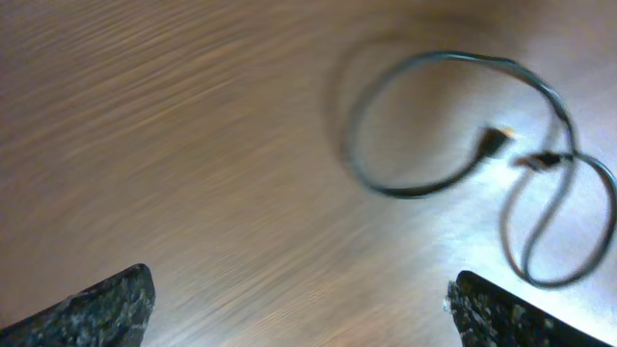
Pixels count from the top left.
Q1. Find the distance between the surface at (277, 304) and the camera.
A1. 10.2 in

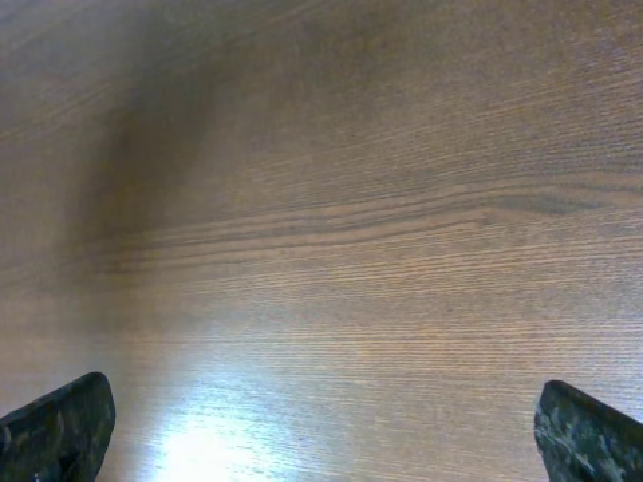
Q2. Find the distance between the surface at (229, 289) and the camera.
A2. 14.7 in

